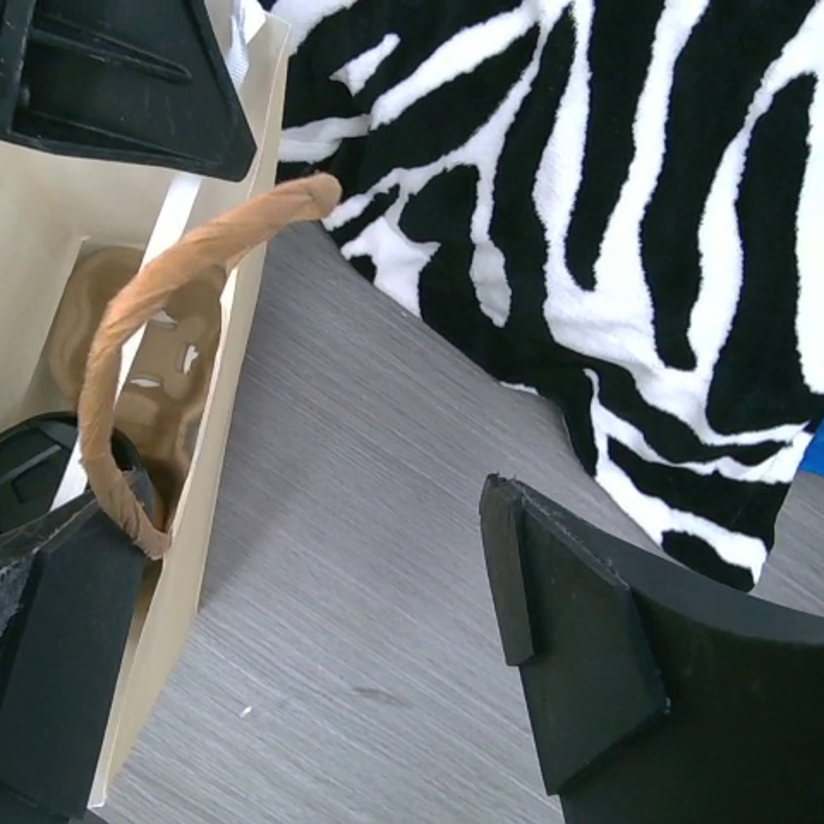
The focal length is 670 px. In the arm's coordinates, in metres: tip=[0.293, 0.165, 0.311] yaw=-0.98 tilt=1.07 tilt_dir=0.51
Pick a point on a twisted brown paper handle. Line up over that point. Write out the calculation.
Twisted brown paper handle: pixel (230, 236)
Where the gripper would land: (261, 522)
Offset right in the picture ≈ -0.020 m
Offset up in the picture ≈ 0.031 m
Picture right, in the arm's axes = (cos(yaw), sin(yaw)) = (cos(-0.98), sin(-0.98)) = (0.557, -0.830)
Picture up, in the arm's axes = (-sin(yaw), cos(yaw)) = (0.830, 0.557)
Move = offset right * picture right + offset up * picture up = -0.020 * (0.557, -0.830) + 0.031 * (0.830, 0.557) = (0.015, 0.034) m
Target = tip + move = (0.293, 0.165) + (0.015, 0.034) = (0.308, 0.199) m
Distance to move = sqrt(0.015^2 + 0.034^2) = 0.037 m
Already lined up (within 0.02 m)? 0.037 >= 0.02, so no
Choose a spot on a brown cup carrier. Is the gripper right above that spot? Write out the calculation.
Brown cup carrier: pixel (162, 404)
Where the gripper would land: (261, 522)
Offset right in the picture ≈ -0.062 m
Offset up in the picture ≈ 0.068 m
Picture right, in the arm's axes = (cos(yaw), sin(yaw)) = (cos(-0.98), sin(-0.98)) = (0.557, -0.830)
Picture up, in the arm's axes = (-sin(yaw), cos(yaw)) = (0.830, 0.557)
Move = offset right * picture right + offset up * picture up = -0.062 * (0.557, -0.830) + 0.068 * (0.830, 0.557) = (0.022, 0.089) m
Target = tip + move = (0.293, 0.165) + (0.022, 0.089) = (0.315, 0.254) m
Distance to move = sqrt(0.022^2 + 0.089^2) = 0.092 m
Lined up (within 0.02 m)? 0.092 >= 0.02, so no
